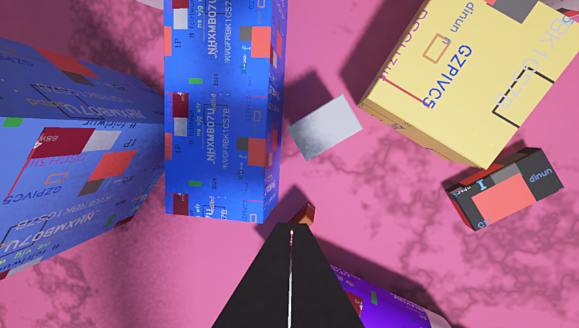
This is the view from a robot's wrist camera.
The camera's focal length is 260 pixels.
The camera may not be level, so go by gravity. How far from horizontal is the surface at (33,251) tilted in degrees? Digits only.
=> 90
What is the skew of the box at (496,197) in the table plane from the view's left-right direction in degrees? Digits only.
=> 32
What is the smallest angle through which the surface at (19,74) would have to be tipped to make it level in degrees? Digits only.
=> 90
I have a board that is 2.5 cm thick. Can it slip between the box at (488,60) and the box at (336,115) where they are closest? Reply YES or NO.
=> NO.
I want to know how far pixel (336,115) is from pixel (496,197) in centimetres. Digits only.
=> 15.1
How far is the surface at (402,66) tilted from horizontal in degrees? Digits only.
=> 0
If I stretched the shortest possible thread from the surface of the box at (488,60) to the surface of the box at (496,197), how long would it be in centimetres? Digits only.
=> 2.3
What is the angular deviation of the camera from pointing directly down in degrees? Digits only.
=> 11
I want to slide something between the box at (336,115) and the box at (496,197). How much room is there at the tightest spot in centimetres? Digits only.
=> 9.4
